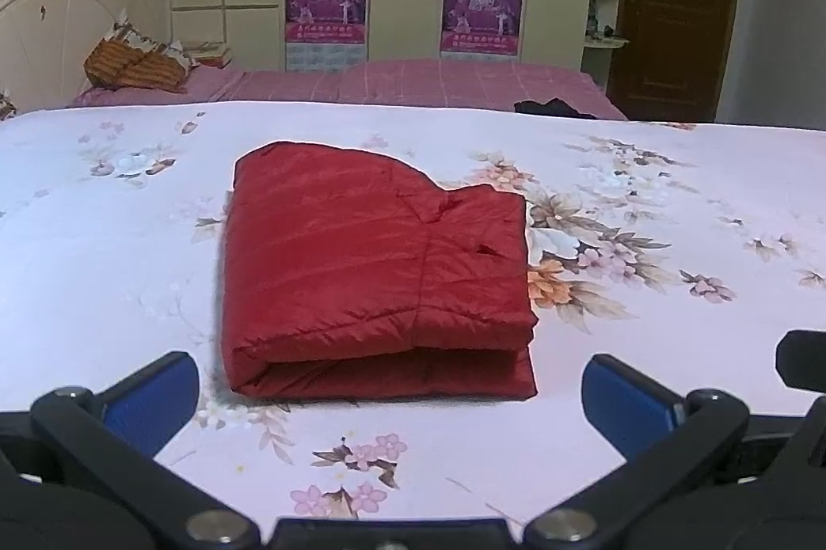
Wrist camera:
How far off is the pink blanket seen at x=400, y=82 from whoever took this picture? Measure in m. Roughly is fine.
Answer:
2.09m
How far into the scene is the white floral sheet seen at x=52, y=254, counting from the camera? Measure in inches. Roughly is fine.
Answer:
21in
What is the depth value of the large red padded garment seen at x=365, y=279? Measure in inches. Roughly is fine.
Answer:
16in
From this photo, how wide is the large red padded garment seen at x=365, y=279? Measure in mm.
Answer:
232mm
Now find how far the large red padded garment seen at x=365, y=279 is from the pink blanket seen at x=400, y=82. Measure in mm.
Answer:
1767mm
